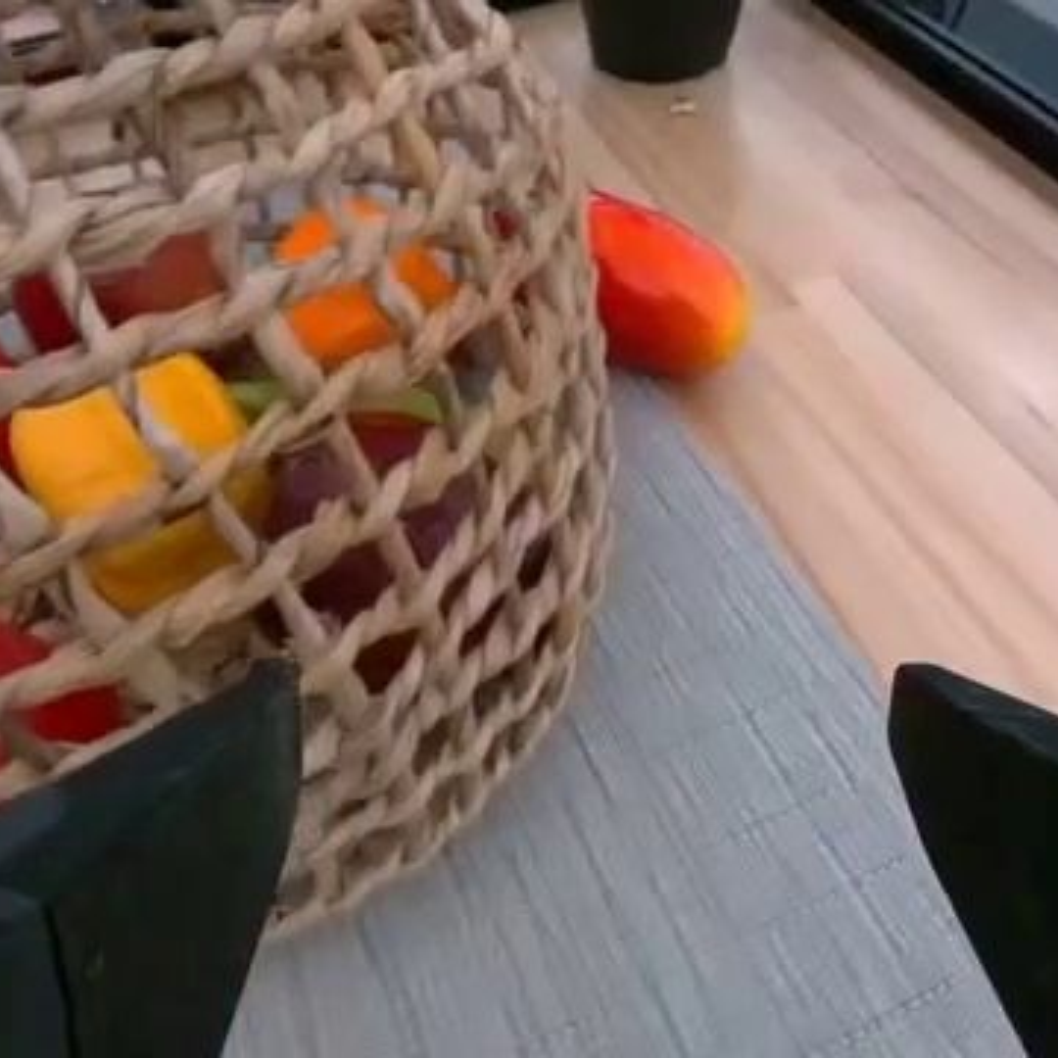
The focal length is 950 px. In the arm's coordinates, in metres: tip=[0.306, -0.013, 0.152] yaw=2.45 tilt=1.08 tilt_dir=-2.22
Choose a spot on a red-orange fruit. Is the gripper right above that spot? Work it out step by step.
Red-orange fruit: pixel (668, 283)
Going straight down, the gripper lands at: (624, 1044)
Gap right in the image: about 0.033 m
Gap up in the image: about 0.240 m
Image right, in the arm's axes = (cos(yaw), sin(yaw)) = (cos(2.45), sin(2.45)) = (-0.770, 0.638)
Image up, in the arm's axes = (-sin(yaw), cos(yaw)) = (-0.638, -0.770)
Move = gap right * image right + gap up * image up = 0.033 * (-0.770, 0.638) + 0.240 * (-0.638, -0.770) = (-0.179, -0.164) m
Target = tip + move = (0.306, -0.013) + (-0.179, -0.164) = (0.127, -0.177) m
Distance to move = sqrt((-0.179)^2 + (-0.164)^2) = 0.243 m
Lined up (within 0.02 m)? 0.243 >= 0.02, so no
